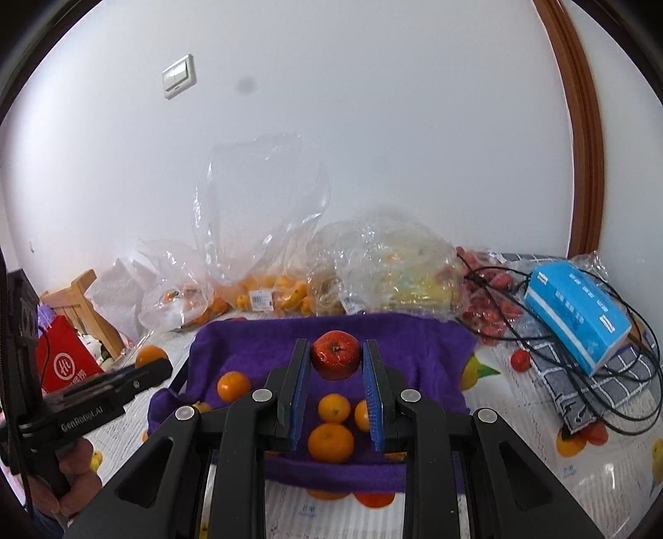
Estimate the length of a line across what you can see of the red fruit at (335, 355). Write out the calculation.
True span: about 2.4 cm
Edge pixels: (335, 330), (335, 380)
Span in the image = 380 - 330 = 50 px
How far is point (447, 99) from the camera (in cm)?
31.9
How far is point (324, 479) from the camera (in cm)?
16.6
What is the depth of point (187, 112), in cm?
37.5
